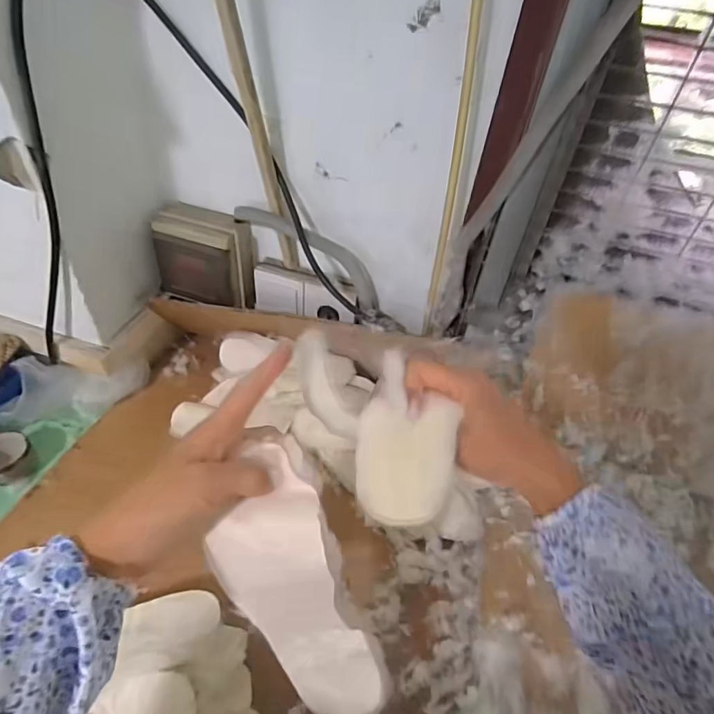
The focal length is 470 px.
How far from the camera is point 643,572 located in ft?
0.924

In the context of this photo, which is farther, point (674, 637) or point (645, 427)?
point (645, 427)

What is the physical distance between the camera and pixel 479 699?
1.430 feet

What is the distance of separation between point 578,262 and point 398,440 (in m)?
0.416

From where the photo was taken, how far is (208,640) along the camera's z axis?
0.456 metres

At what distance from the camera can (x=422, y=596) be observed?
554 mm

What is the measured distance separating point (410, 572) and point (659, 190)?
20.50 inches

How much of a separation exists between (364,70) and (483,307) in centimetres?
33.8

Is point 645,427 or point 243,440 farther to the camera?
point 645,427

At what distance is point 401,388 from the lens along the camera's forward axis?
1.088 ft

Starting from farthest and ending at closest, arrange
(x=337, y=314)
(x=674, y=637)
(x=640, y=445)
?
(x=337, y=314)
(x=640, y=445)
(x=674, y=637)

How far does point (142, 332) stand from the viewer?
765 mm

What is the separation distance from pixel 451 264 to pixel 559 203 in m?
0.149

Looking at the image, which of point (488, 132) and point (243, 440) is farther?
point (488, 132)

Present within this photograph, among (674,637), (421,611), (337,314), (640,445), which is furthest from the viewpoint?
(337,314)

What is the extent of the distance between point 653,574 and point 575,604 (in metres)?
0.060

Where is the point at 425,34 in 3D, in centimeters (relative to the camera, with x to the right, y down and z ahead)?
(7.5, -35.5, 50.7)

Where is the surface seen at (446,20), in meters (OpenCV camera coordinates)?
(0.095, -0.359, 0.491)

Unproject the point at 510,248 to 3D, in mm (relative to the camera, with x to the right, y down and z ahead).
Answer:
(197, -139, 597)

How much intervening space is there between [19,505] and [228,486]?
0.511m

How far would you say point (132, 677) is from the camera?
0.433m

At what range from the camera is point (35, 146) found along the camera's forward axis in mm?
510

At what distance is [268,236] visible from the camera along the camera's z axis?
76.4 cm
